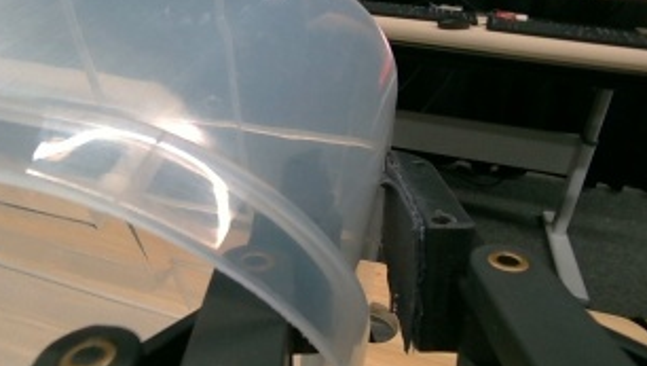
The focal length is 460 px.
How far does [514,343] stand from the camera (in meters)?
0.057

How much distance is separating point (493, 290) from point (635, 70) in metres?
1.171

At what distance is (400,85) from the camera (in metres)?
1.870

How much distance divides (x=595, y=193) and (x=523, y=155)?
23.82 inches

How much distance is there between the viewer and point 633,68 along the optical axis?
1000 mm

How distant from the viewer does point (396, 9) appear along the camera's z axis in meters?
1.372

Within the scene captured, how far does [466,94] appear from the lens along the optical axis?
186.8cm

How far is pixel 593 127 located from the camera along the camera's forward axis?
1504 mm

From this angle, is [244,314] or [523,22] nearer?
[244,314]

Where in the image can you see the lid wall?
(292, 218)

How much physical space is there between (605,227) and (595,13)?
822mm

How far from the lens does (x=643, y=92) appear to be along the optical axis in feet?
3.328

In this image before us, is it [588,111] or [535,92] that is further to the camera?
[535,92]

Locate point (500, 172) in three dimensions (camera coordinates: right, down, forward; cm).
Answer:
(78.6, -4.9, 206.1)

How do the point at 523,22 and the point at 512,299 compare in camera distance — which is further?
the point at 523,22

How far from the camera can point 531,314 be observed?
0.199 feet

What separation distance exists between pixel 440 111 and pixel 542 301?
1929 mm

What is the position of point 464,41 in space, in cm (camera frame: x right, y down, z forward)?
(34.2, -34.6, 110.5)
